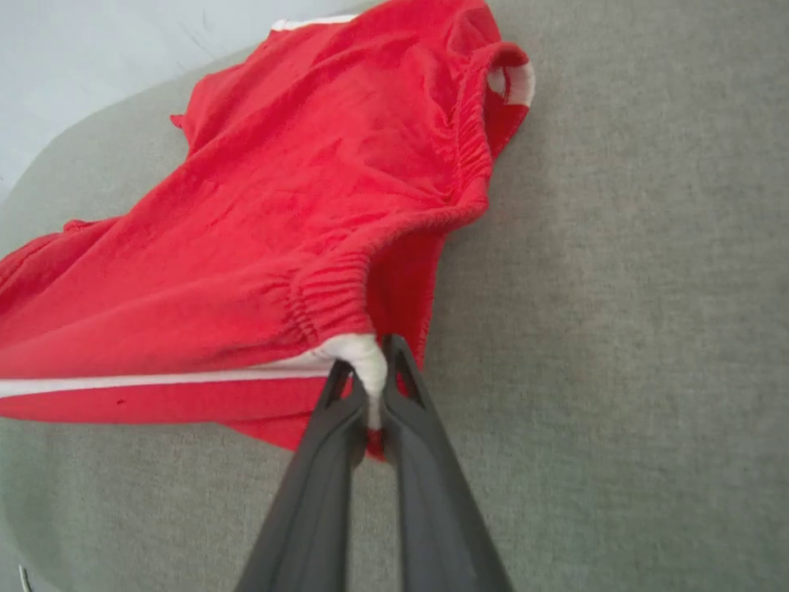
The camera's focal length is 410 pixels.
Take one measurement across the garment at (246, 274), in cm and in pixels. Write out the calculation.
Actual size: about 26.4 cm
Endpoints: (80, 421), (509, 44)
Size in the image = sqrt((509 - 80)^2 + (421 - 44)^2) = 571 px
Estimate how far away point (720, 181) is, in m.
0.146
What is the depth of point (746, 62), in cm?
16.3
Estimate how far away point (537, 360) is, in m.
0.148
